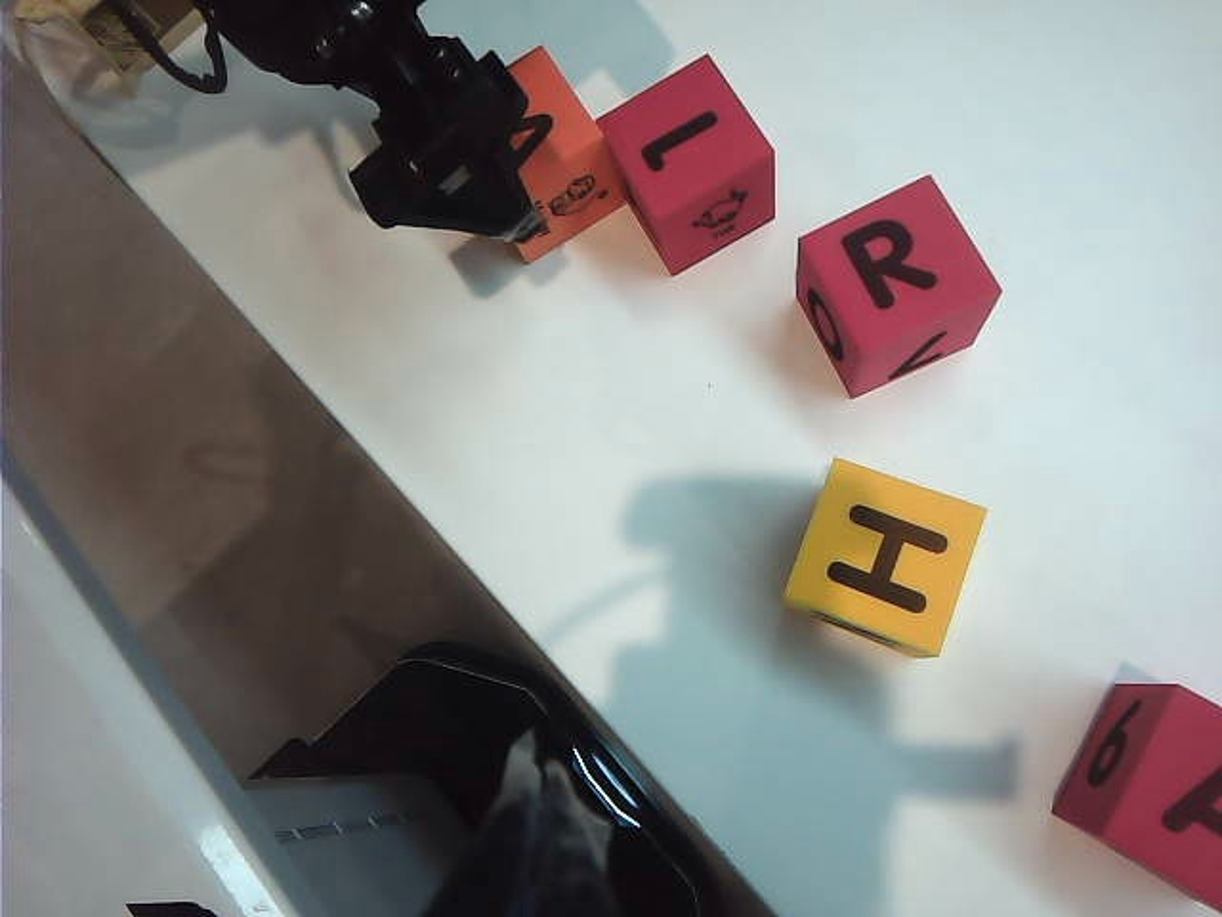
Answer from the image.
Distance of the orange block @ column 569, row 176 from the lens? Looks like 34.4 cm.
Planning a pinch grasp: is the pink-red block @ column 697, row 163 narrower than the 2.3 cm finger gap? nope
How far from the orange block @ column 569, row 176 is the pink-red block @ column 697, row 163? Straight line: 5.4 cm.
